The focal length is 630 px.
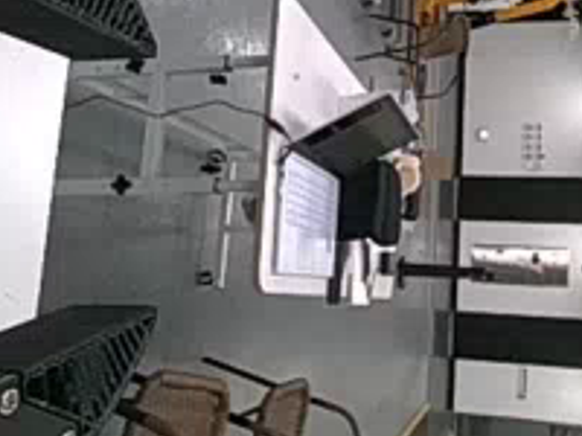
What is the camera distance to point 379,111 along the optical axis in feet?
3.984

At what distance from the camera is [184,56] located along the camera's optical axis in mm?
2257

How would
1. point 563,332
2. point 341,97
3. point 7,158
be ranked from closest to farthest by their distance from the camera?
point 7,158 → point 341,97 → point 563,332

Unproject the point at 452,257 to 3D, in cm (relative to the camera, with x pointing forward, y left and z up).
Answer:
(985.8, -257.3, -62.3)

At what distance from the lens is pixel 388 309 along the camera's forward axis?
5776 mm

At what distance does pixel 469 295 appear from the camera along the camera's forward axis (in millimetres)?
9840

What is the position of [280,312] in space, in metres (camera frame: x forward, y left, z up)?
(3.213, 0.039, -0.467)

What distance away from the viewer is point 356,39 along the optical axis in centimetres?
427.2

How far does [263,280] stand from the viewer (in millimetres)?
1164

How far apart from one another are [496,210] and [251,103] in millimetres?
7706

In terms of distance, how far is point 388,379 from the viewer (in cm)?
585.2

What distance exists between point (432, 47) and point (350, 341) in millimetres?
2210

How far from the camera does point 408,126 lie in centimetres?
136.7

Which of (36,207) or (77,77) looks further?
(77,77)

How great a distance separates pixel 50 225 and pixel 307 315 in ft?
6.814

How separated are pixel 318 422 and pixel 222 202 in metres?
2.226

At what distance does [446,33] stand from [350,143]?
11.494ft

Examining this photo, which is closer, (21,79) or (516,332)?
(21,79)

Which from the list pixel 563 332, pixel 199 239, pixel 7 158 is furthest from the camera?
pixel 563 332

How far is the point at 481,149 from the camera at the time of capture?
9.758m

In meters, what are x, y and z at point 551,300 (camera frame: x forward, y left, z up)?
(9.355, -3.990, -1.278)

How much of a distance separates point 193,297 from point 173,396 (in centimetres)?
94.5

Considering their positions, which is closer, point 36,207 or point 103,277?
point 36,207
